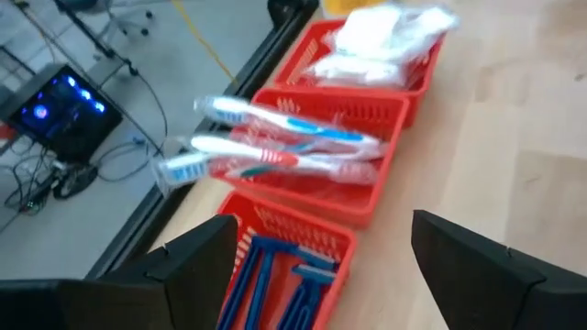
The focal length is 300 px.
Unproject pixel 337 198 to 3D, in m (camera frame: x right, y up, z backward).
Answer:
(0.038, -0.027, -0.267)

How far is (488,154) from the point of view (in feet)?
0.826

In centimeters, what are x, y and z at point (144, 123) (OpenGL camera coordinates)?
(-105.3, 31.0, -205.3)

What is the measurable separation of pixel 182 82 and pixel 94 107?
0.613 m

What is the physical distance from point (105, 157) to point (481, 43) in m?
2.213

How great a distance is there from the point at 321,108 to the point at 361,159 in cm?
6.6

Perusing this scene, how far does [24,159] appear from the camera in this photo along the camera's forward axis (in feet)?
6.873

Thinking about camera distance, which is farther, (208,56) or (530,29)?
(208,56)

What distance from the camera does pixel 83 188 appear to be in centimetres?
185.1

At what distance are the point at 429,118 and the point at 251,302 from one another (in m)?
0.235

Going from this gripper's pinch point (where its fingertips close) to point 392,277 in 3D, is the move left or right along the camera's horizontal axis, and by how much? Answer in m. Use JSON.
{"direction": "right", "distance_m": 0.062}

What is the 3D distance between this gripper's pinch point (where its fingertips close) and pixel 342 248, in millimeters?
112

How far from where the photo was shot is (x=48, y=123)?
5.949 ft

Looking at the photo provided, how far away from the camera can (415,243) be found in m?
0.103

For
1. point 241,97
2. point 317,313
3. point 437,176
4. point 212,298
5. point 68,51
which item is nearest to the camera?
point 212,298

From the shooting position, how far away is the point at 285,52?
1.413ft

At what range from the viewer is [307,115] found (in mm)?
306

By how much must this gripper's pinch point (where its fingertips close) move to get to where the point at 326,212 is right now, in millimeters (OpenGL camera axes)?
(12, -13, -105)

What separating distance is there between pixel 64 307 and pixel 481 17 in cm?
44.3

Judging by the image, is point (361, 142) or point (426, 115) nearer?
point (361, 142)

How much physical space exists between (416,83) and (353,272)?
0.171 metres

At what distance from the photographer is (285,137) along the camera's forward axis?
27.3cm

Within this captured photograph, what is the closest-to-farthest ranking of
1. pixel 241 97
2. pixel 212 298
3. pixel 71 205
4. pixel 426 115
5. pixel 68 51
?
1. pixel 212 298
2. pixel 426 115
3. pixel 241 97
4. pixel 71 205
5. pixel 68 51

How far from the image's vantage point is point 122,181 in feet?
5.779

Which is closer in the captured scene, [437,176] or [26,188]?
[437,176]

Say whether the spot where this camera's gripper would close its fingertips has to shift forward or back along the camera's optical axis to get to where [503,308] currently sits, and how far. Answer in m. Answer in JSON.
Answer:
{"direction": "back", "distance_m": 0.045}

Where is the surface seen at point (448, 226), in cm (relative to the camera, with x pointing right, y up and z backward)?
(4.6, -1.8, -8.9)
